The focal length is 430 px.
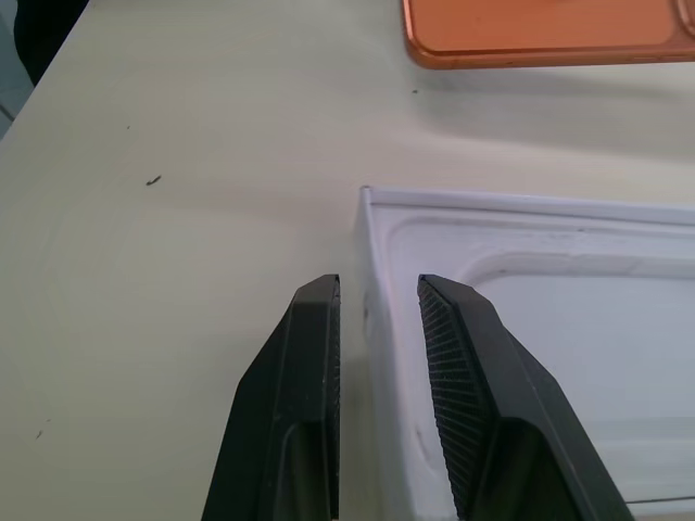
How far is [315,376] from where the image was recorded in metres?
0.065

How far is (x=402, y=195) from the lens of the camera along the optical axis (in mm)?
128

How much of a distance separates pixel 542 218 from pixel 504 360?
87mm

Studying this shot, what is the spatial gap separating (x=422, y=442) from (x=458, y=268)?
51mm

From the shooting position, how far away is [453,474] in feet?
0.230

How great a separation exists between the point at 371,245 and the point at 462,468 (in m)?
0.066

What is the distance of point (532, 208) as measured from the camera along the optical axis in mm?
137

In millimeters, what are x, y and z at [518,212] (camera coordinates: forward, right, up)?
(137, 57, 15)

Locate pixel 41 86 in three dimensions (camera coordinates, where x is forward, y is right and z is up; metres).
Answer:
(0.166, -0.118, 0.068)

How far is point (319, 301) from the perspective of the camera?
0.082m

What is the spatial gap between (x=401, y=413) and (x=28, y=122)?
0.164 m

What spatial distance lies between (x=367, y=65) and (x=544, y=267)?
127mm

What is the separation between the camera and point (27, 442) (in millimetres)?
96

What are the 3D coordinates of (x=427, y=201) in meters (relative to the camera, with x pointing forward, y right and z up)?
(0.130, 0.026, 0.018)

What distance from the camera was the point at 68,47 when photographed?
0.182 m

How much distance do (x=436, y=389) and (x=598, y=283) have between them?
87 mm

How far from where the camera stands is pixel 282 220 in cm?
14.2

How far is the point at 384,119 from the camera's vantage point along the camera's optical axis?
0.595 feet

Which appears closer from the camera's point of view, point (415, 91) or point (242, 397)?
point (242, 397)

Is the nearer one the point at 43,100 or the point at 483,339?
the point at 483,339

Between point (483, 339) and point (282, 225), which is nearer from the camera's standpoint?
point (483, 339)

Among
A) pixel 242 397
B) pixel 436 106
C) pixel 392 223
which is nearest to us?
pixel 242 397

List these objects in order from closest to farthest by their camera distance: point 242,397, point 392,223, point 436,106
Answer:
point 242,397
point 392,223
point 436,106
